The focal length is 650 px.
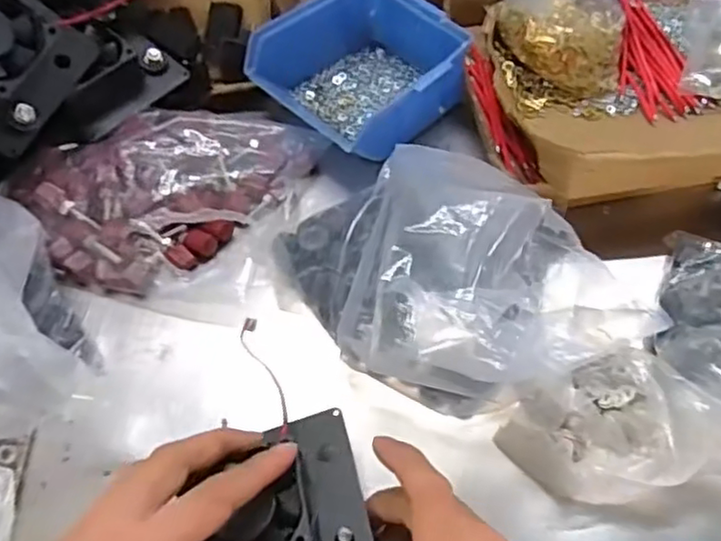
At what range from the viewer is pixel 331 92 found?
54.1 cm

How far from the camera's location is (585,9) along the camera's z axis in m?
0.51

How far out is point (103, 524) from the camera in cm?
29.3

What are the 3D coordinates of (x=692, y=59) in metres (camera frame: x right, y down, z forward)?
(0.275, -0.175, 0.492)

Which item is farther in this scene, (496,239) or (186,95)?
(186,95)

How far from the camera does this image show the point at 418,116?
0.49 m

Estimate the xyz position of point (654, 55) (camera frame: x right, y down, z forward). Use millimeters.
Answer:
(252, -185, 515)

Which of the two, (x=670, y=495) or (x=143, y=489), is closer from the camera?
(x=143, y=489)

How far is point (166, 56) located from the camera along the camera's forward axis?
1.695 feet

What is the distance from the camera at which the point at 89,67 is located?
0.48 meters

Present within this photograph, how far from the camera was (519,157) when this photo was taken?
485mm

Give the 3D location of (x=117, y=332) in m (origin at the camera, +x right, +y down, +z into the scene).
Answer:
(-0.150, 0.039, 0.453)

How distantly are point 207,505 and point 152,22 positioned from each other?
0.38 m

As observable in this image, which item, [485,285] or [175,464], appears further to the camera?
[175,464]

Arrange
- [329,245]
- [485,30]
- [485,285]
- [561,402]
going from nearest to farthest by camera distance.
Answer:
1. [485,285]
2. [561,402]
3. [329,245]
4. [485,30]

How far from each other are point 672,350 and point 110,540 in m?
0.30

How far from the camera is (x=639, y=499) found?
36.9cm

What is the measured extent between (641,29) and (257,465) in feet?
1.53

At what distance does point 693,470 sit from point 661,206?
218 mm

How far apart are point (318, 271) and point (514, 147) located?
183 millimetres

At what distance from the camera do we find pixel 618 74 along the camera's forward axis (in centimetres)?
51.0

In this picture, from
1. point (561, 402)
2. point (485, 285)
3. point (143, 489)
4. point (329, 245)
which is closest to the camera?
point (485, 285)

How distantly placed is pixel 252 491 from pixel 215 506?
0.02m
